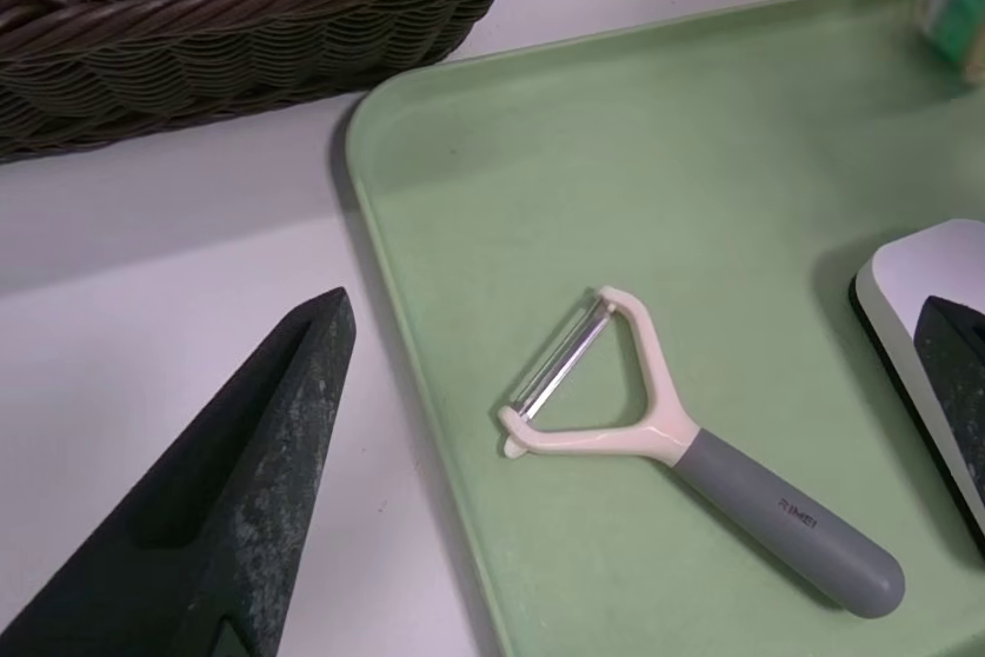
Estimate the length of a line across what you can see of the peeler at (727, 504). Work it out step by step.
Physical size ≈ 13.5 cm
Opposite edges: (548, 358), (864, 616)
Size in the image = sqrt((864 - 548)^2 + (616 - 358)^2) = 408 px
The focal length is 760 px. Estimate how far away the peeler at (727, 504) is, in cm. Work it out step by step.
Distance = focal length * physical size / size in the image = 760 * 13.5 / 408 = 25.1 cm
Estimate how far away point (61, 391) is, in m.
0.242
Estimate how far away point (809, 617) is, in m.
0.255
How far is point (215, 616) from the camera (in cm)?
7.3
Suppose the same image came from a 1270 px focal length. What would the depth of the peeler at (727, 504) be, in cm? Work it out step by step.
Distance = focal length * physical size / size in the image = 1270 * 13.5 / 408 = 42.0 cm
